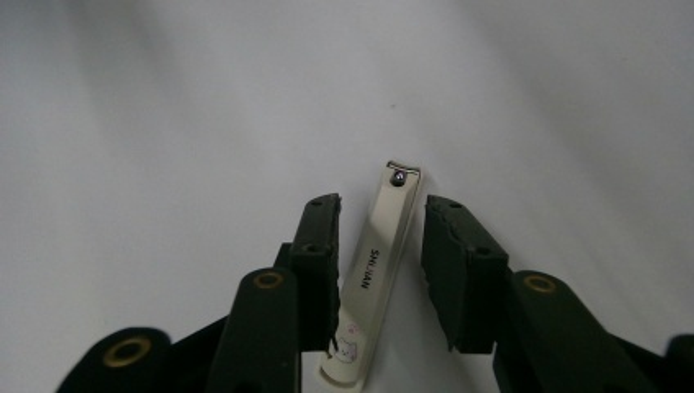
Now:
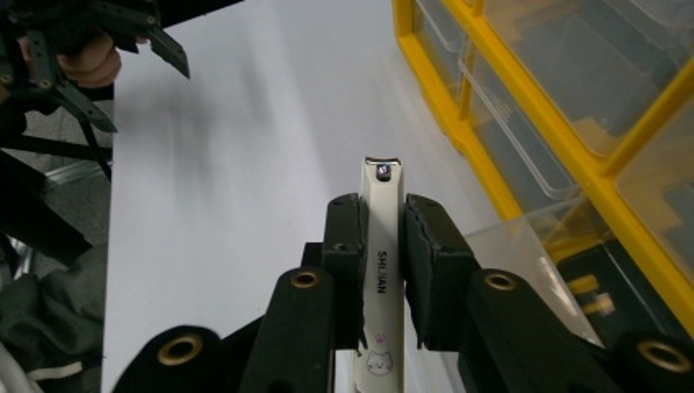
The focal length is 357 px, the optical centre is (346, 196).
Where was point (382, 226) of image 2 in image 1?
moved
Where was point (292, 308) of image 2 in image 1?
on the gripper
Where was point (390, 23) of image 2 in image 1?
out of view
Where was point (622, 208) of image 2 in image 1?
out of view
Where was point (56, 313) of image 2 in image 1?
out of view
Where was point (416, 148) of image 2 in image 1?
out of view
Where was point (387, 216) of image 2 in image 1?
moved
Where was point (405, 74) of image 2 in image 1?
out of view
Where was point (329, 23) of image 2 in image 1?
out of view
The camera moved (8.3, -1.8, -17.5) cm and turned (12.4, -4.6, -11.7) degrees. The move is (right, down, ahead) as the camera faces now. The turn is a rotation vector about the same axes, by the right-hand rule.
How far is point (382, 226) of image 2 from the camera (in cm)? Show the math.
In image 1: it moved, so can't triangulate
Depth ≈ 8.8 cm
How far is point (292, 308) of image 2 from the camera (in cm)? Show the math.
In image 1: it moves with the camera, so can't triangulate
Depth ≈ 6.1 cm
